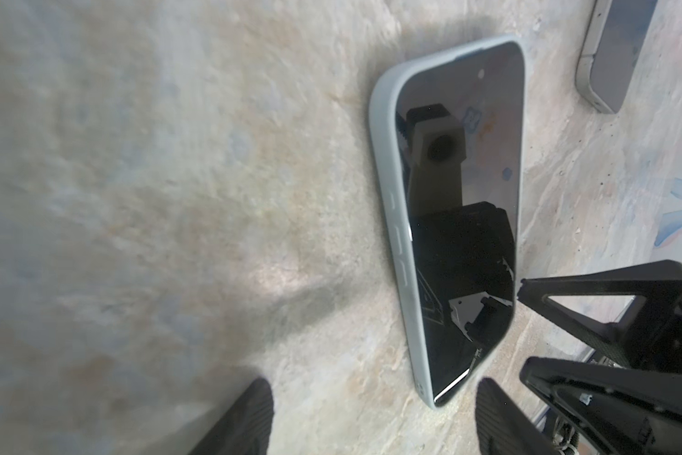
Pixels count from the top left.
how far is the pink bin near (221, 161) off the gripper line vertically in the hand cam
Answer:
I don't see any pink bin in this image.
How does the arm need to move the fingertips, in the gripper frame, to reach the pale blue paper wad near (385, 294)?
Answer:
This photo doesn't show any pale blue paper wad.
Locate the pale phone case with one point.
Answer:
(381, 164)
